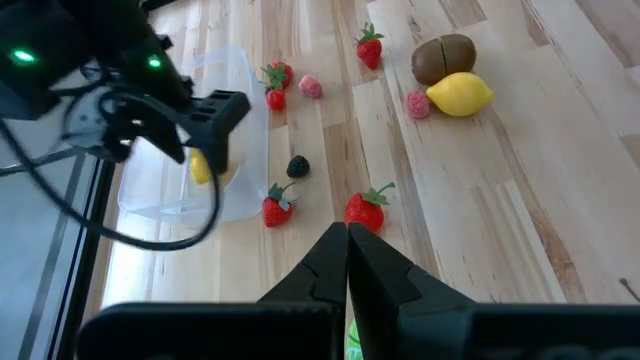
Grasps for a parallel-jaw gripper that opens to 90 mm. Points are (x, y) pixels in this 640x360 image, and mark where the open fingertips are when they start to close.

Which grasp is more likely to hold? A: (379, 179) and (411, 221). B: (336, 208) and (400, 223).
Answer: B

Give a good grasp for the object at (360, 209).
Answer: [[339, 223], [397, 196]]

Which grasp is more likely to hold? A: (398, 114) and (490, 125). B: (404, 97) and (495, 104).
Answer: B

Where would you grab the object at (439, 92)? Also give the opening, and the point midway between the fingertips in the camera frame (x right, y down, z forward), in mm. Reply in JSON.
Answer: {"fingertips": [[403, 101], [495, 103]], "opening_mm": 90, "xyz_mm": [130, -84, 336]}

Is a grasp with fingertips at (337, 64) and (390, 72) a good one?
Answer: No

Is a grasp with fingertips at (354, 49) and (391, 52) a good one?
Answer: Yes

